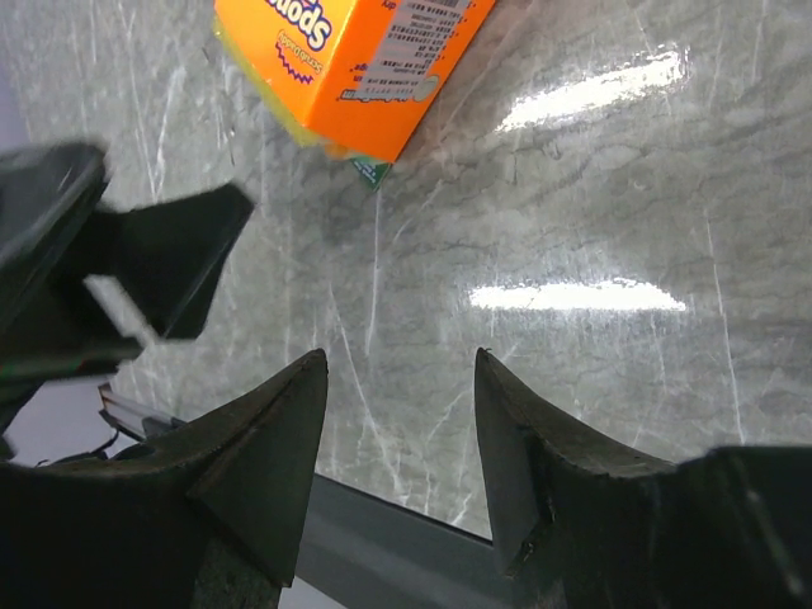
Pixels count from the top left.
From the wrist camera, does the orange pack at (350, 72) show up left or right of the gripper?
Left
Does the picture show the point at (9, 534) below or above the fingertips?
Below
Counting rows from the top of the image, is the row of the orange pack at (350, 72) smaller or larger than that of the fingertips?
Smaller
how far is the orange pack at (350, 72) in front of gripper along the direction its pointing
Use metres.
~0.086 m
